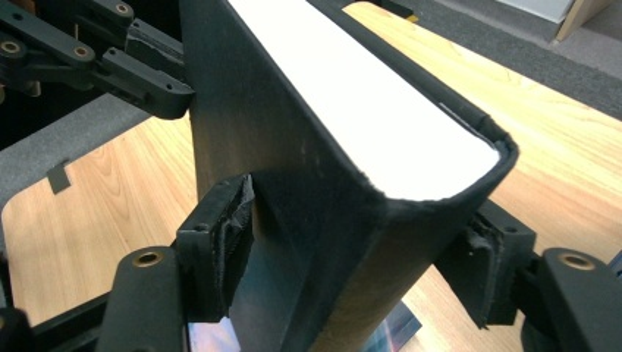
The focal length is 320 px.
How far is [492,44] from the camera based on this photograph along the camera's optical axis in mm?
1293

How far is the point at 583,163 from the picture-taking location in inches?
12.23

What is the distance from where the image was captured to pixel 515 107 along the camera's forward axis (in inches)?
14.21

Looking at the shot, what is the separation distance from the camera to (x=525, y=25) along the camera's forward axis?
4.346 ft

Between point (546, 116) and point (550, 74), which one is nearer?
point (546, 116)

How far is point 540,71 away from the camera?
1176mm

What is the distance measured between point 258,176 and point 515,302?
68 mm

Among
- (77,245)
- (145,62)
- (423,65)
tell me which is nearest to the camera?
(145,62)

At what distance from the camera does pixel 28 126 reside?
4.220 feet

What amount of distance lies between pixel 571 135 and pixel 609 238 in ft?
0.375

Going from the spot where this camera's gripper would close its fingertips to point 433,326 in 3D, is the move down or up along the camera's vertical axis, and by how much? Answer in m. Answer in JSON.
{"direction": "down", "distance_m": 0.113}

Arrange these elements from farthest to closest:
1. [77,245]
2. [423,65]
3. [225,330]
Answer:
[423,65], [77,245], [225,330]

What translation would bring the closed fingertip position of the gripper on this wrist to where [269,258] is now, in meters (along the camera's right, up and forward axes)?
(-0.024, -0.023, 0.002)

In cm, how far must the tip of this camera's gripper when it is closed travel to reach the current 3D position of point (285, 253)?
2.9

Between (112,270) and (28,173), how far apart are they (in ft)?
4.371

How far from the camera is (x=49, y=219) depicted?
366 millimetres

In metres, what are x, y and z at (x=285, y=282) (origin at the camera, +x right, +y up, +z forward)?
(-0.008, -0.035, 0.104)

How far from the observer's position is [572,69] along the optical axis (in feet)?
3.794

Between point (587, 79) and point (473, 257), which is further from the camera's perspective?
point (587, 79)

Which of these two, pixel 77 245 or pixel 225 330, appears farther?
pixel 77 245

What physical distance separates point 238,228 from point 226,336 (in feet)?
0.640

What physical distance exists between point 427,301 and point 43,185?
0.461 meters

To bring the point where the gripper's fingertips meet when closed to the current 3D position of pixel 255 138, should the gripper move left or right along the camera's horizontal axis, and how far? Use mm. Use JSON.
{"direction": "left", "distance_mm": 26}

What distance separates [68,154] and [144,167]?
3.932 ft

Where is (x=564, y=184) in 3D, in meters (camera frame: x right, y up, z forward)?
(0.243, -0.008, 0.302)

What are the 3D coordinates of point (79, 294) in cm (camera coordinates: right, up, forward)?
(-22.5, -11.6, 30.9)

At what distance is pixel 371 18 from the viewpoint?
0.499 meters
